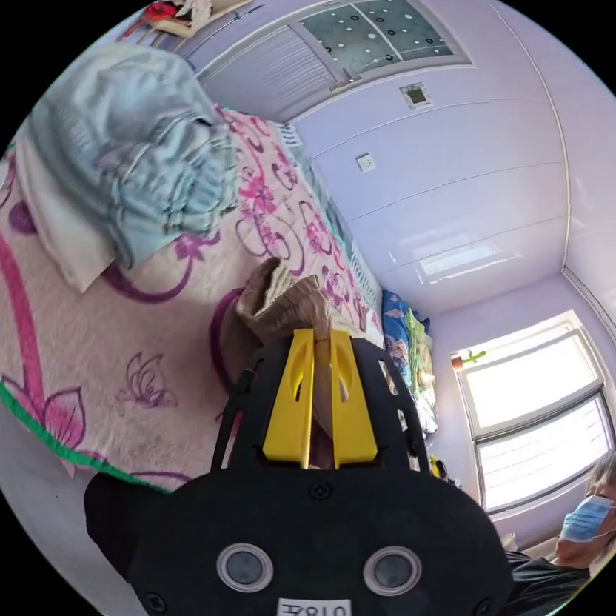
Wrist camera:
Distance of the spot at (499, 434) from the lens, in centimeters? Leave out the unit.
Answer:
106
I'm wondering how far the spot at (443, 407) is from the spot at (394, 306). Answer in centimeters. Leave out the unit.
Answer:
101
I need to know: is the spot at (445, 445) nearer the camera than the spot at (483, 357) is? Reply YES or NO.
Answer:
YES
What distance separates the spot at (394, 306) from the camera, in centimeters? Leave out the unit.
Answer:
168
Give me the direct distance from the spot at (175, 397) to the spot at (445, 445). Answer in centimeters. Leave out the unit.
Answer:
193
